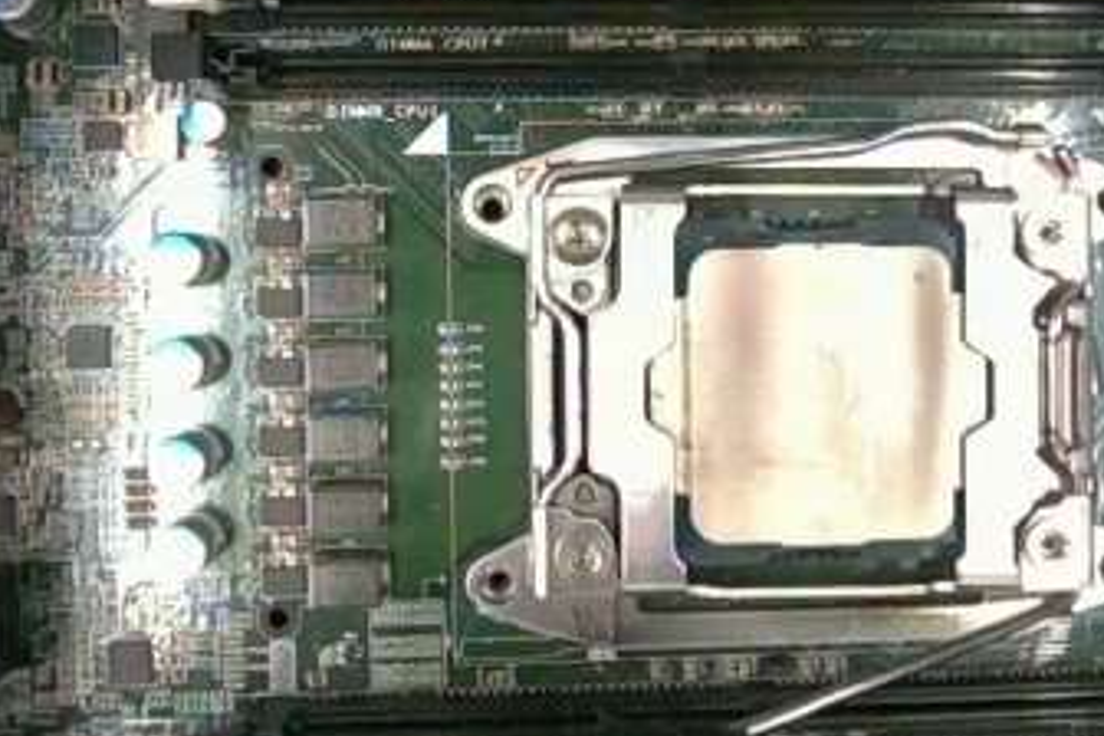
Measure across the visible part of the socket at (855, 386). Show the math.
Physical span ≈ 8.3 cm
Opposite edges: (531, 396), (1089, 379)
Apparent span = √((1089 − 531)² + (396 − 379)²) = 558 px
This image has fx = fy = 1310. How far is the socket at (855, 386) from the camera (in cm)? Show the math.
Distance = focal length × physical span ÷ apparent span = 1310 × 8.3 ÷ 558 = 19.5 cm
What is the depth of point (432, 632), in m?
0.194
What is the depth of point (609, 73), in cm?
19.4
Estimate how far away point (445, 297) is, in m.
0.194
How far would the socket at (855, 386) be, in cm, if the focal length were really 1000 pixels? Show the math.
Distance = focal length × physical span ÷ apparent span = 1000 × 8.3 ÷ 558 = 14.9 cm
